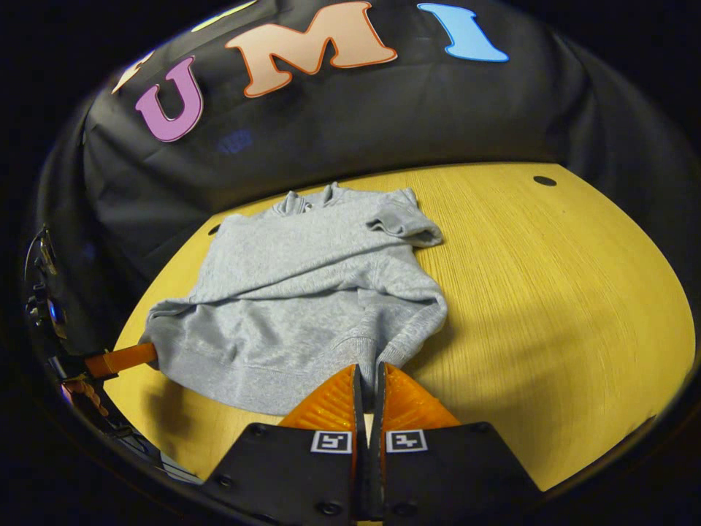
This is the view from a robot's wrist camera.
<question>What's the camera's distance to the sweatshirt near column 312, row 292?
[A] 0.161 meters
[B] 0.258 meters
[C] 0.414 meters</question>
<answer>B</answer>
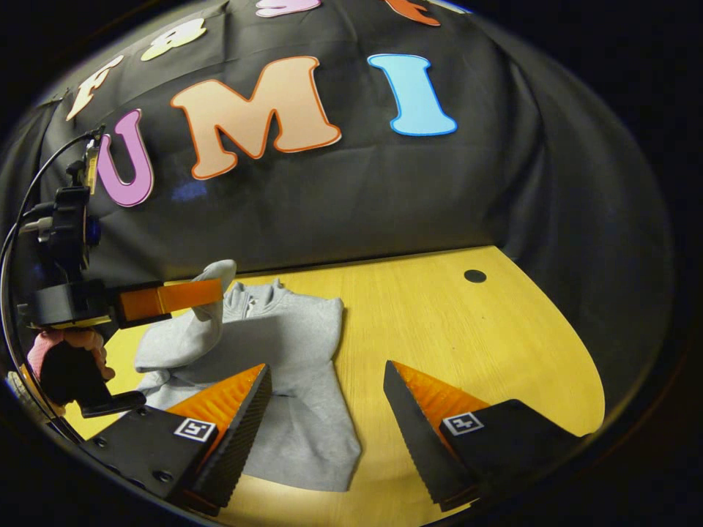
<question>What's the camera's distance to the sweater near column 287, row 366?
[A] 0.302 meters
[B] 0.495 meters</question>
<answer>A</answer>
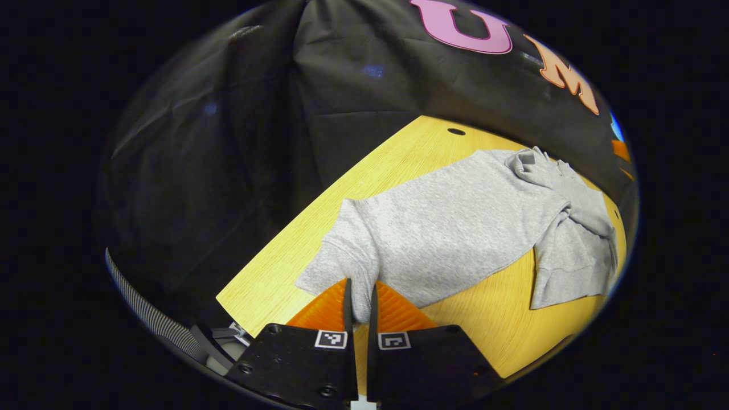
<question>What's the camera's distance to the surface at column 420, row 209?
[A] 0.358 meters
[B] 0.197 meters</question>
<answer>B</answer>
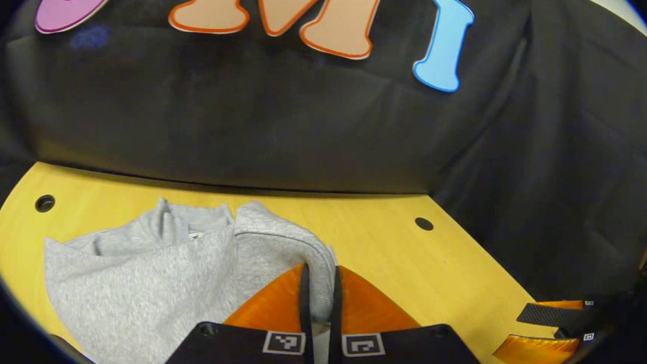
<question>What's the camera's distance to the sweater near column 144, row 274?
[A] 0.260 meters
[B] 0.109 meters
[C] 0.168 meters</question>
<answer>C</answer>
